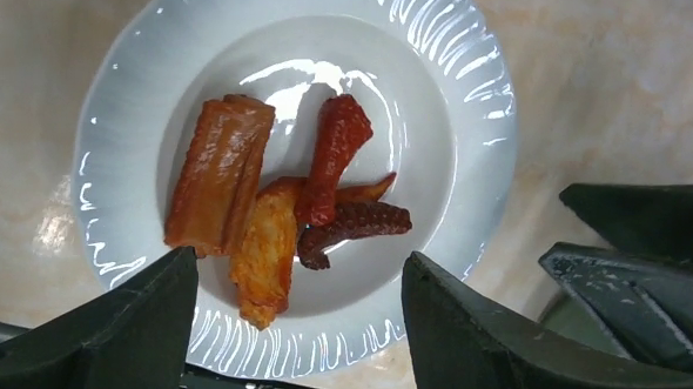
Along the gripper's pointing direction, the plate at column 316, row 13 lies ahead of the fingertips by 0.112 m.
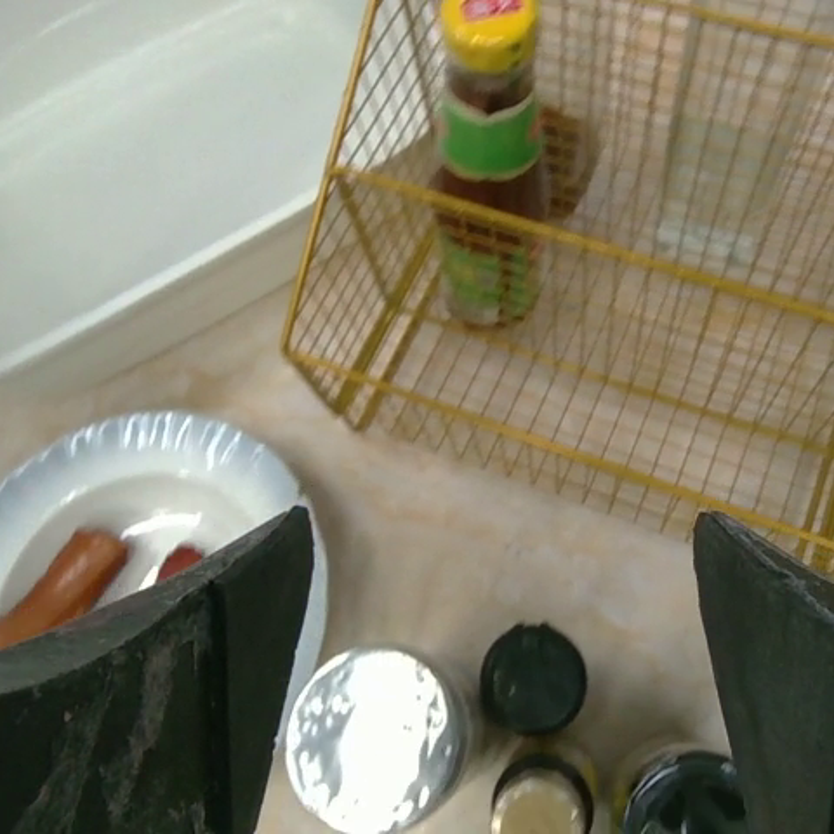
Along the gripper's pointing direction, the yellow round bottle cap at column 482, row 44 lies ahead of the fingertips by 0.163 m.
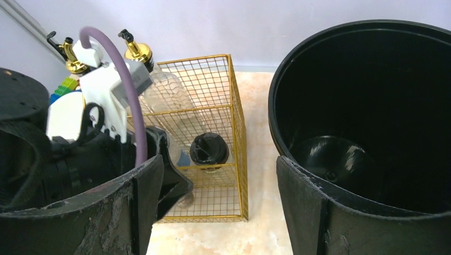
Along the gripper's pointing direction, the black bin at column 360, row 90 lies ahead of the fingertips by 0.203 m.
